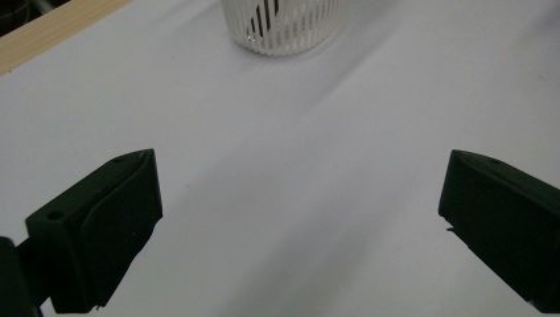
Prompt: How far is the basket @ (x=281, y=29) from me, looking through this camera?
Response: 23.9 cm.

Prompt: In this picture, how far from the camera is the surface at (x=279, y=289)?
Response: 17.9 cm.

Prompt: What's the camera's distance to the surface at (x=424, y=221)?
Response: 19.6 cm.

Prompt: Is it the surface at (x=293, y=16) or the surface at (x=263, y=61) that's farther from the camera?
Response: The surface at (x=263, y=61).

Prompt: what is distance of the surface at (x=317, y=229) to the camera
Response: 19.6 cm.

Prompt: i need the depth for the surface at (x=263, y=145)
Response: 22.8 cm.

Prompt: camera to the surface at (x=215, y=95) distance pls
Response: 25.3 cm.

